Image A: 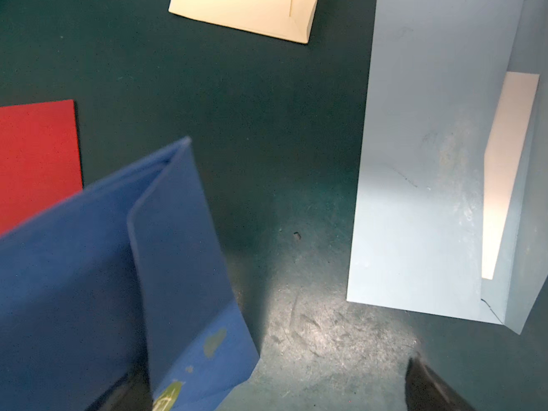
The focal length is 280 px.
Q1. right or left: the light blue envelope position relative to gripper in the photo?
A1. Right.

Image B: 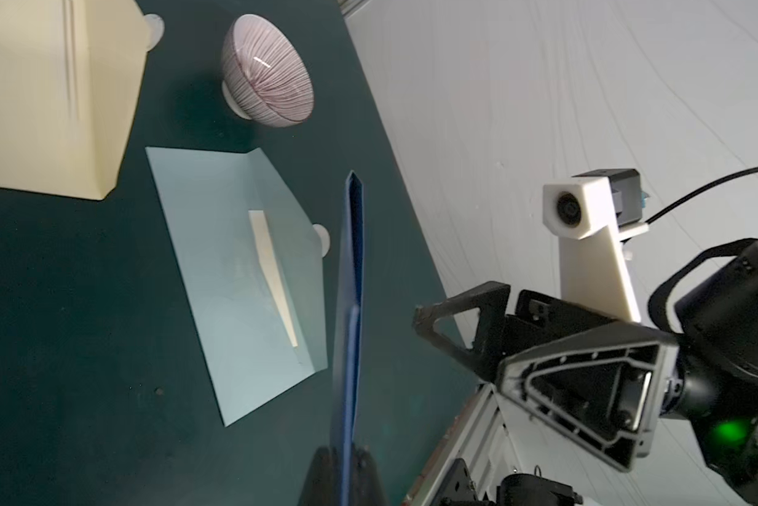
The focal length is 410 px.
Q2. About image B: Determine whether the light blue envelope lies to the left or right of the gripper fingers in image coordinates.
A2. Left.

